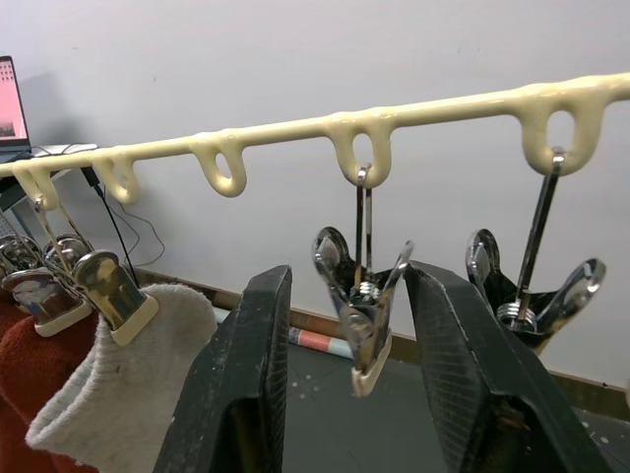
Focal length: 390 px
Now determine: pixel x=232, y=346 or pixel x=406, y=269, which is farther from the camera? Pixel x=406, y=269.
Not the pixel distance, the real one: how far is pixel x=468, y=353 from pixel x=330, y=39? I need it in centimetres. 71.7 cm.
Camera-wise, pixel x=409, y=33 or pixel x=281, y=299, which is closer? Pixel x=281, y=299.
Which lies at the greater depth: pixel x=462, y=59 or pixel x=468, y=353? Pixel x=462, y=59.
